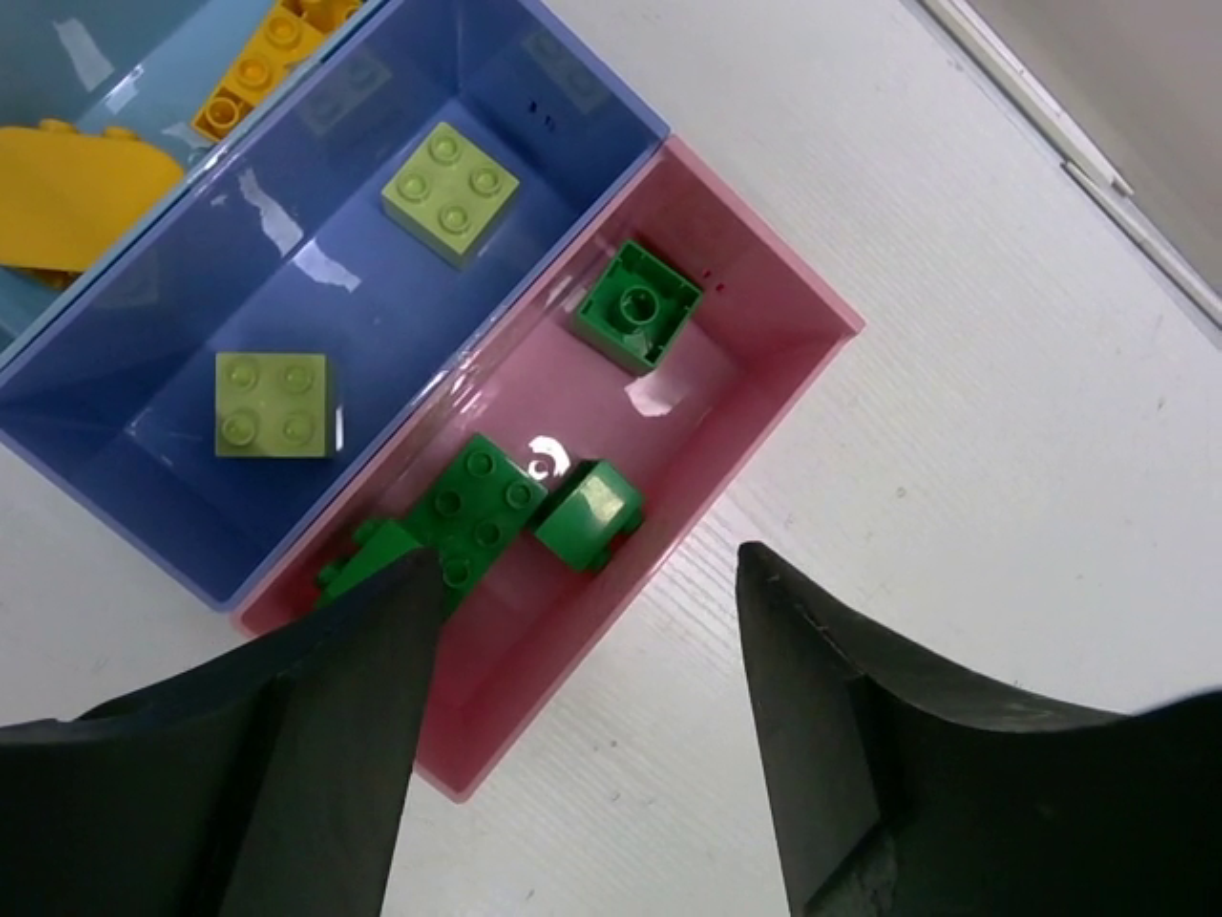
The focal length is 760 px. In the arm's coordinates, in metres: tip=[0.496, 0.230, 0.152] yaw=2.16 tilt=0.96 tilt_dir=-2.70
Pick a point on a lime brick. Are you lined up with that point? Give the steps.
Lime brick: pixel (451, 191)
Spot straight below the gripper: (542, 546)
Offset right in the picture ≈ -0.028 m
Offset up in the picture ≈ 0.111 m
Picture right, in the arm's axes = (cos(yaw), sin(yaw)) = (cos(2.16), sin(2.16)) = (-0.556, 0.831)
Picture up, in the arm's axes = (-sin(yaw), cos(yaw)) = (-0.831, -0.556)
Move = offset right * picture right + offset up * picture up = -0.028 * (-0.556, 0.831) + 0.111 * (-0.831, -0.556) = (-0.077, -0.085) m
Goal = tip + move = (0.496, 0.230) + (-0.077, -0.085) = (0.419, 0.145) m
Distance to move = sqrt((-0.077)^2 + (-0.085)^2) = 0.115 m
Lined up (within 0.02 m)? 0.115 >= 0.02, so no
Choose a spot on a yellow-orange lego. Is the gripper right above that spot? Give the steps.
Yellow-orange lego: pixel (73, 190)
Spot straight below the gripper: (542, 546)
Offset right in the picture ≈ -0.130 m
Offset up in the picture ≈ 0.100 m
Picture right, in the arm's axes = (cos(yaw), sin(yaw)) = (cos(2.16), sin(2.16)) = (-0.556, 0.831)
Picture up, in the arm's axes = (-sin(yaw), cos(yaw)) = (-0.831, -0.556)
Move = offset right * picture right + offset up * picture up = -0.130 * (-0.556, 0.831) + 0.100 * (-0.831, -0.556) = (-0.011, -0.164) m
Goal = tip + move = (0.496, 0.230) + (-0.011, -0.164) = (0.485, 0.066) m
Distance to move = sqrt((-0.011)^2 + (-0.164)^2) = 0.164 m
Lined up (within 0.02 m)? 0.164 >= 0.02, so no
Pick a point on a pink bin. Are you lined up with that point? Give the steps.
Pink bin: pixel (676, 428)
Spot straight below the gripper: (542, 546)
Offset right in the picture ≈ 0.052 m
Offset up in the picture ≈ 0.040 m
Picture right, in the arm's axes = (cos(yaw), sin(yaw)) = (cos(2.16), sin(2.16)) = (-0.556, 0.831)
Picture up, in the arm's axes = (-sin(yaw), cos(yaw)) = (-0.831, -0.556)
Move = offset right * picture right + offset up * picture up = 0.052 * (-0.556, 0.831) + 0.040 * (-0.831, -0.556) = (-0.062, 0.021) m
Goal = tip + move = (0.496, 0.230) + (-0.062, 0.021) = (0.434, 0.251) m
Distance to move = sqrt((-0.062)^2 + 0.021^2) = 0.065 m
Lined up (within 0.02 m)? 0.065 >= 0.02, so no
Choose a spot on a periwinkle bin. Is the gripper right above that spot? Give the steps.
Periwinkle bin: pixel (277, 253)
Spot straight below the gripper: (542, 546)
Offset right in the picture ≈ -0.082 m
Offset up in the picture ≈ 0.093 m
Picture right, in the arm's axes = (cos(yaw), sin(yaw)) = (cos(2.16), sin(2.16)) = (-0.556, 0.831)
Picture up, in the arm's axes = (-sin(yaw), cos(yaw)) = (-0.831, -0.556)
Move = offset right * picture right + offset up * picture up = -0.082 * (-0.556, 0.831) + 0.093 * (-0.831, -0.556) = (-0.032, -0.120) m
Goal = tip + move = (0.496, 0.230) + (-0.032, -0.120) = (0.464, 0.110) m
Distance to move = sqrt((-0.032)^2 + (-0.120)^2) = 0.124 m
Lined up (within 0.02 m)? 0.124 >= 0.02, so no
